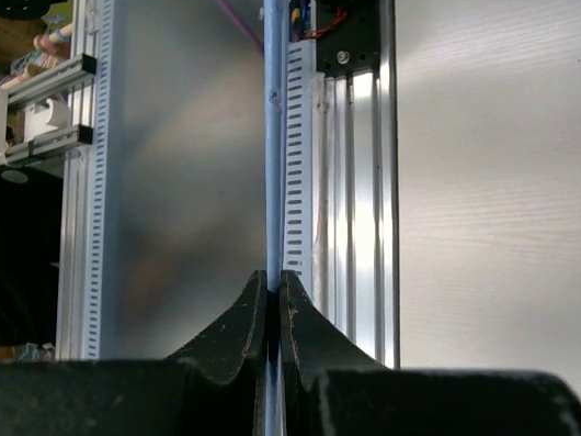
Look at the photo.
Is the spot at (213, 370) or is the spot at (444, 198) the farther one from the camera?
The spot at (444, 198).
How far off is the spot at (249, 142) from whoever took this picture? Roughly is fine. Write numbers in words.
Fifty-two centimetres.
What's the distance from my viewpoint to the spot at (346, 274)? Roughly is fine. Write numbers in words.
Forty-three centimetres.
